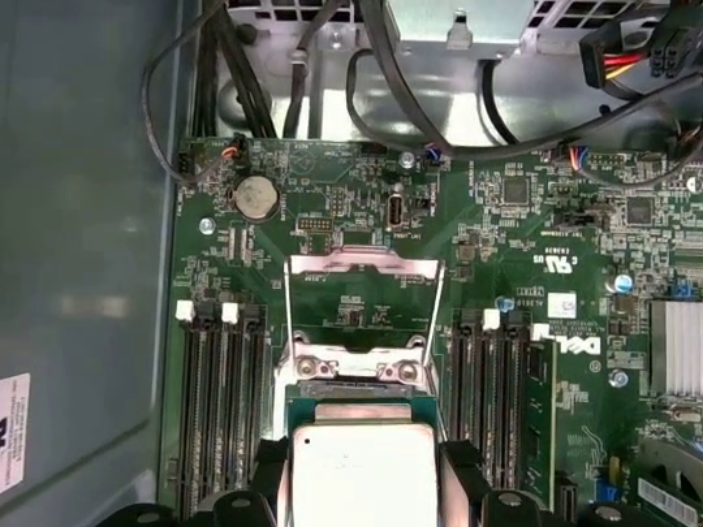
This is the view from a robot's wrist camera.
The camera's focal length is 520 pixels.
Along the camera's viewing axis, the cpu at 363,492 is 147 millimeters out.
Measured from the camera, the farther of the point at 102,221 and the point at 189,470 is the point at 189,470.
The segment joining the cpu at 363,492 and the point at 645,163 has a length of 203 millimeters.
